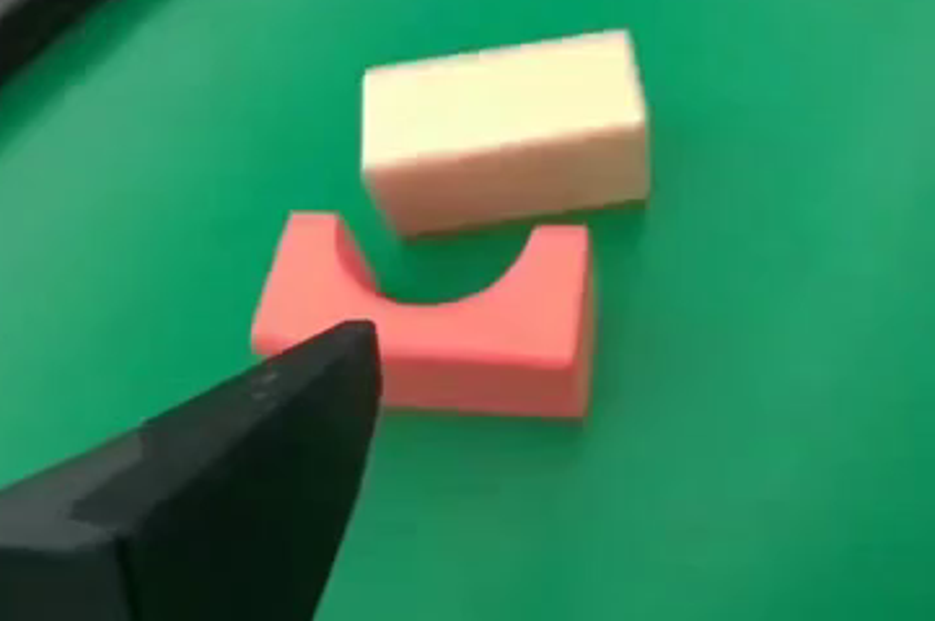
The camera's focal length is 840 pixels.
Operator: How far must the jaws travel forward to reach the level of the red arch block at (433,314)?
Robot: 3.6 centimetres
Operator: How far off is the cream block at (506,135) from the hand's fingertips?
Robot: 6.4 centimetres
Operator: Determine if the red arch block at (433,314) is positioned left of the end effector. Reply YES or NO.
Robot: YES
